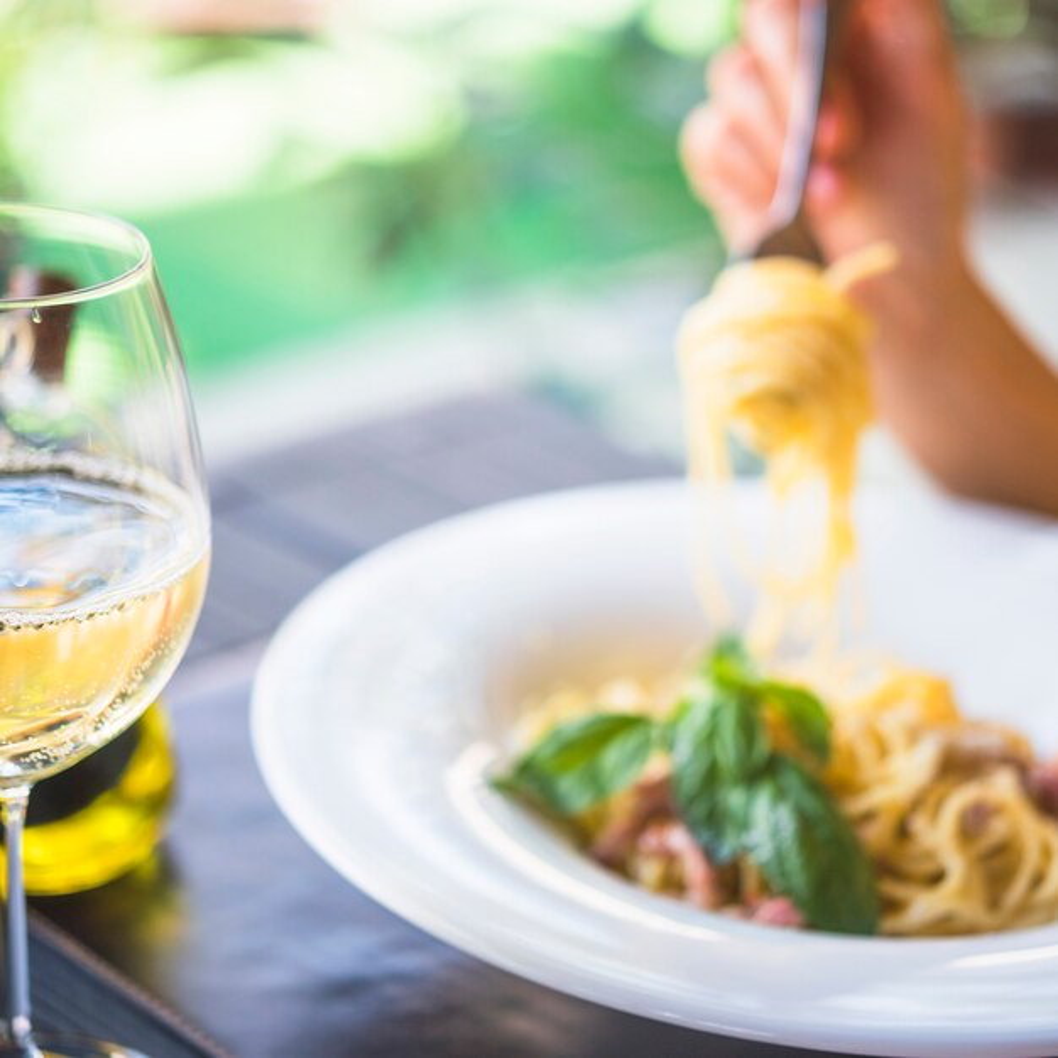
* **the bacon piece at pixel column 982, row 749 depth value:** 25.5in
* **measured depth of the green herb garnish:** 23.6in
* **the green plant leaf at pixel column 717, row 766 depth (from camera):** 23.7in
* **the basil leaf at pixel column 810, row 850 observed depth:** 22.8in
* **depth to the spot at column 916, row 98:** 30.1in
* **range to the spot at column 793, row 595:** 28.0in
